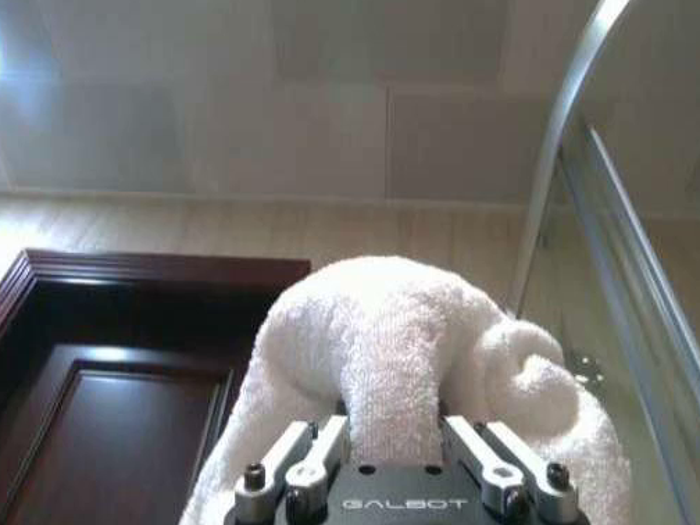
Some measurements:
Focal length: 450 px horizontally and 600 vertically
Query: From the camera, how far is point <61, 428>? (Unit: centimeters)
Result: 112 centimetres
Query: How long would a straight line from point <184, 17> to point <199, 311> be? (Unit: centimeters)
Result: 60 centimetres
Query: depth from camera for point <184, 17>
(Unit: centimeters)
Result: 125 centimetres
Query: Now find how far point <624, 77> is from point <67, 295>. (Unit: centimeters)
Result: 154 centimetres
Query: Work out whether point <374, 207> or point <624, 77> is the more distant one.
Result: point <374, 207>
